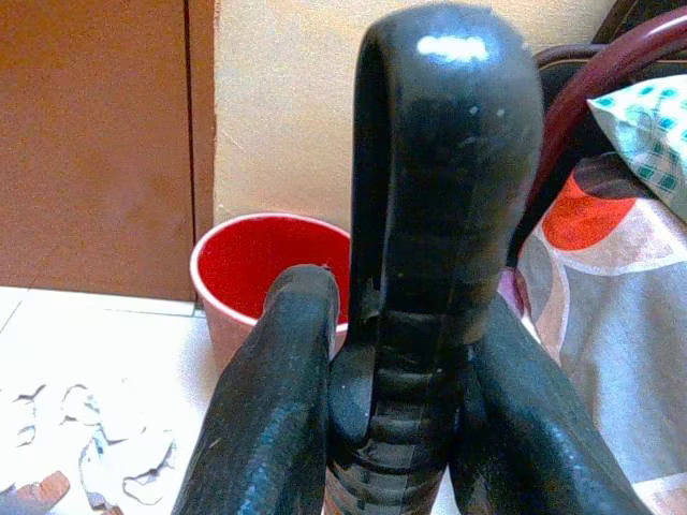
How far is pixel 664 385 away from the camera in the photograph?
0.40m

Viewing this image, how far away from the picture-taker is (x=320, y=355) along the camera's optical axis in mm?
65

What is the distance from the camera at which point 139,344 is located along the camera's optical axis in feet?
2.72

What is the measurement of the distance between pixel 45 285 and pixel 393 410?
1.00 m

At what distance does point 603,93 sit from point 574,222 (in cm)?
15.6

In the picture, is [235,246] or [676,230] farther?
[235,246]

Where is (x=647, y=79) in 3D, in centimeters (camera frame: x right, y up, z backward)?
(35.5, 19.8, -50.5)

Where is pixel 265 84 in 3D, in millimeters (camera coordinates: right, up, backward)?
(-116, 239, -626)

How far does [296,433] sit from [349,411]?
0.01m

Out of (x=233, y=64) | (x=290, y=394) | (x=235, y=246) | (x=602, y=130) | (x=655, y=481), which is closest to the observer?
(x=290, y=394)

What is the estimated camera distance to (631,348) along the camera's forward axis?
16.98 inches

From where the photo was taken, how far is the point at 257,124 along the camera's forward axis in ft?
2.20

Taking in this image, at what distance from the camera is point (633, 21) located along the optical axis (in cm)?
54.9

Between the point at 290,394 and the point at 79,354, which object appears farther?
the point at 79,354

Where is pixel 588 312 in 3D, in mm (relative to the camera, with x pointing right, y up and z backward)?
(278, -73, -489)

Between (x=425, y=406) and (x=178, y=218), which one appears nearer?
(x=425, y=406)

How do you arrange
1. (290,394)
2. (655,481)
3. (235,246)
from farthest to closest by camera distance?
1. (235,246)
2. (655,481)
3. (290,394)

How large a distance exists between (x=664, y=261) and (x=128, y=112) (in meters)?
0.71

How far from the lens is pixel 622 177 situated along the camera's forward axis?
49.5 cm

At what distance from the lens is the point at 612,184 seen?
499 mm

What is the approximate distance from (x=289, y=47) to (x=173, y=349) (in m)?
0.59

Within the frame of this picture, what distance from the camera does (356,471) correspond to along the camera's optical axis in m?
0.07

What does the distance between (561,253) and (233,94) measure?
1.667ft
